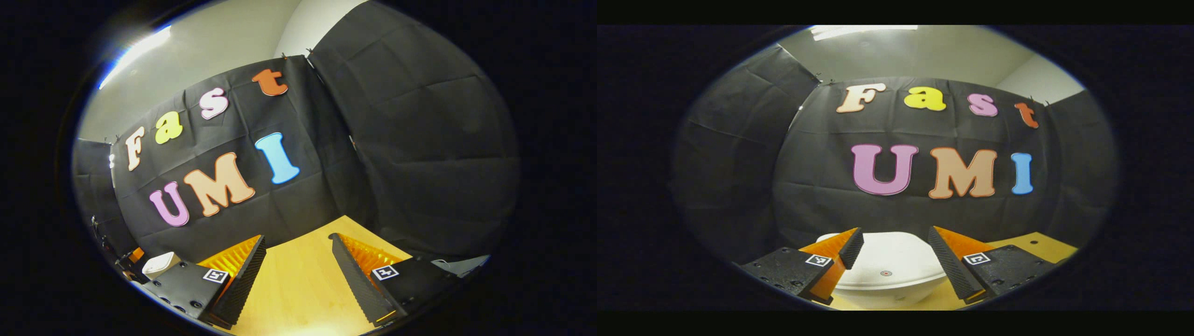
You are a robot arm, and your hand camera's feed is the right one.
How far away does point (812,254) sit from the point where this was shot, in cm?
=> 7.8 cm
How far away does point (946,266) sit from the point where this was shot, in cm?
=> 8.4 cm
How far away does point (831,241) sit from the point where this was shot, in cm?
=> 10.4 cm
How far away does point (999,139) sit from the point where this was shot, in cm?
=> 62.0 cm
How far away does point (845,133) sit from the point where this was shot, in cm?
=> 74.0 cm
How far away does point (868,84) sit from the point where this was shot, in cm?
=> 76.3 cm
